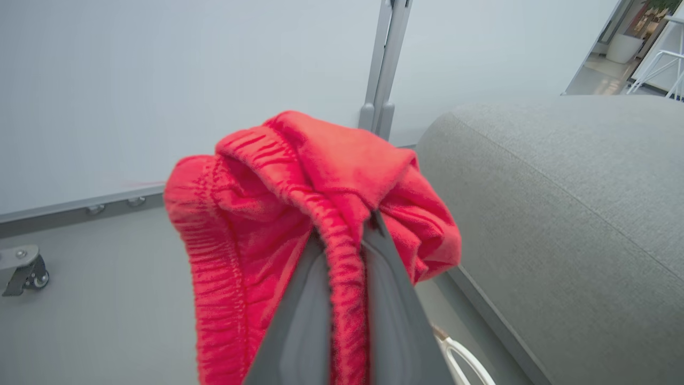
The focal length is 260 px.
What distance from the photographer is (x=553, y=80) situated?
102.9 cm

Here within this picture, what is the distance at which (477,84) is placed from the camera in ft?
2.785

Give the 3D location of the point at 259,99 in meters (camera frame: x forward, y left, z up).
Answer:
(0.574, 0.183, 0.185)

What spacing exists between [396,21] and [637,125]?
0.527 metres

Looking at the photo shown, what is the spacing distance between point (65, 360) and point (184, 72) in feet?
1.715

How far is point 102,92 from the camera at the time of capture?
43.9 centimetres

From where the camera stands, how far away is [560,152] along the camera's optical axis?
14.92 inches

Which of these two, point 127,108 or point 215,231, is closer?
point 215,231

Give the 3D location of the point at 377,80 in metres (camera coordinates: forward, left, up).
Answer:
(0.682, -0.090, 0.270)

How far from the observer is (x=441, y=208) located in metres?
0.105

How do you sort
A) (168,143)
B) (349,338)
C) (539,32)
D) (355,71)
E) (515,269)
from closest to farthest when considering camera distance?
1. (349,338)
2. (515,269)
3. (168,143)
4. (355,71)
5. (539,32)

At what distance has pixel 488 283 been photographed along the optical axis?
0.431 m

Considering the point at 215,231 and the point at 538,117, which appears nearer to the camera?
the point at 215,231

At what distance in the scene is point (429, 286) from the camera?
0.571 metres

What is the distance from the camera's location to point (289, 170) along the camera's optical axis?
0.081 metres

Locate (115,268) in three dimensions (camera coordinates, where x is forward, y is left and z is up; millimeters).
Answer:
(513, 461, -171)

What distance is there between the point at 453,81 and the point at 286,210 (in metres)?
0.849

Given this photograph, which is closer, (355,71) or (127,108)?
(127,108)

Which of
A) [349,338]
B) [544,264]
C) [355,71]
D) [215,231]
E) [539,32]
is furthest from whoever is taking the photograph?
[539,32]

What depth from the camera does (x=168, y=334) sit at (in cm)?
44.0

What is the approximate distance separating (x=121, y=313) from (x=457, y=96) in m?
1.002

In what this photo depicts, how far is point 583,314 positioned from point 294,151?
1.381 ft

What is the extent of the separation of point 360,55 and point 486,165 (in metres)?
0.383
